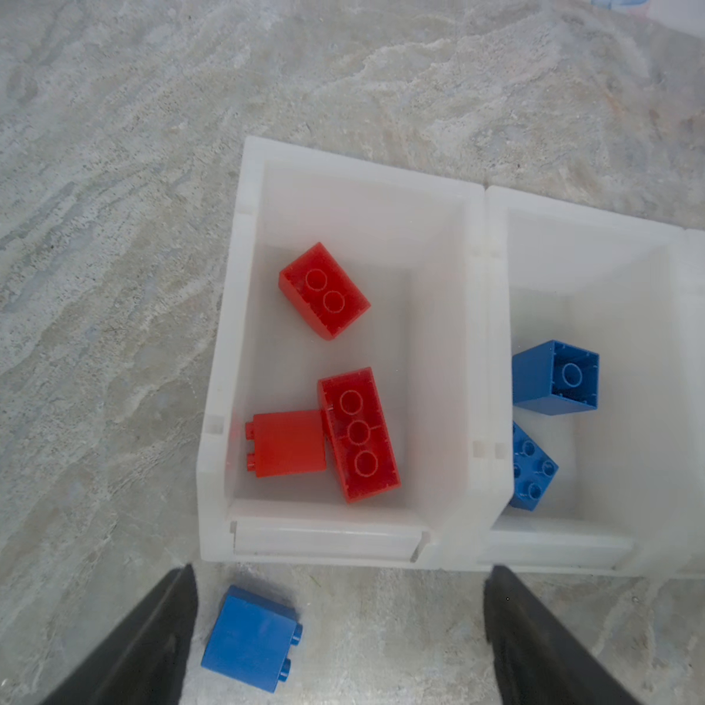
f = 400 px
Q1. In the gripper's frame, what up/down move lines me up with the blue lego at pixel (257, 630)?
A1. down 112 mm

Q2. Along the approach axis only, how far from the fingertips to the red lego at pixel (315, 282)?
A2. 166 mm

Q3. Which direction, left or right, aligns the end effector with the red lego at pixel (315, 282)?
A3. left

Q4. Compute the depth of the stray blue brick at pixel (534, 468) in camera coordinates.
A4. 233 mm

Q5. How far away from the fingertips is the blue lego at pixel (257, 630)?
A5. 131 mm

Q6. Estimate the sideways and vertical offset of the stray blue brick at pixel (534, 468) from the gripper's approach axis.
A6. right 114 mm, then down 72 mm

